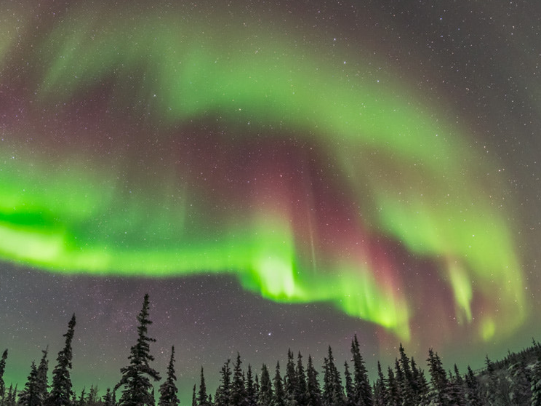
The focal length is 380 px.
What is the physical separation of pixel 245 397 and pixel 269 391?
4882 mm

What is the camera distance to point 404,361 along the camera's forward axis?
62.0 meters

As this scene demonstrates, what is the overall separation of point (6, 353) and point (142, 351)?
42599 mm

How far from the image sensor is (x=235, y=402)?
60617mm

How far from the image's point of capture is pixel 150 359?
1278 inches

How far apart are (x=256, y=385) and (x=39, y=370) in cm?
4122

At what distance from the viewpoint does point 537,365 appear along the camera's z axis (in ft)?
199

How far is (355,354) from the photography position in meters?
72.2

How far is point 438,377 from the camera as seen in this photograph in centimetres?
4753

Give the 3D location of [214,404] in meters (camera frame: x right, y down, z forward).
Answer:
(-11.87, 40.34, 74.41)

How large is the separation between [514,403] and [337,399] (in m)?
36.1

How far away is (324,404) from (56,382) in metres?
55.5

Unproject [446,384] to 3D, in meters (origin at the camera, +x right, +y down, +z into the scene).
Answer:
(19.01, 20.67, 46.95)

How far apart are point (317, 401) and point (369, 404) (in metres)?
10.0

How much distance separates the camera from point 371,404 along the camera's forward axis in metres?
64.3

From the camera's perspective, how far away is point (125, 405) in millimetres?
30201

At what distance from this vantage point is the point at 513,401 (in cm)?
7699

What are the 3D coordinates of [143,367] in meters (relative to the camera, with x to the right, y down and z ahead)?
(-11.34, 14.56, 31.80)
